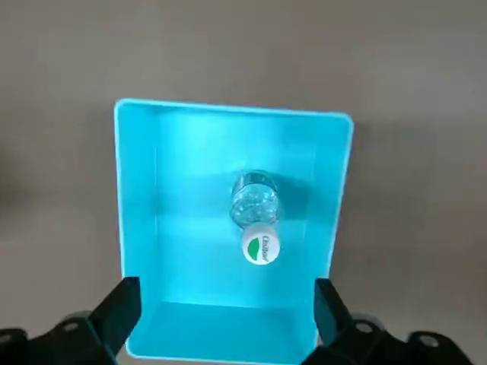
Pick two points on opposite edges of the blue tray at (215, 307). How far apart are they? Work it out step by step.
Real span ≈ 24.0 cm
Edge pixels: (119, 227), (333, 241)
Span in pixels = sqrt((333 - 119)^2 + (241 - 227)^2) = 214 px
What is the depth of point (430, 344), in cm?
8.7
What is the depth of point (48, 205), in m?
0.426
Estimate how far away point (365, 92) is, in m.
0.384
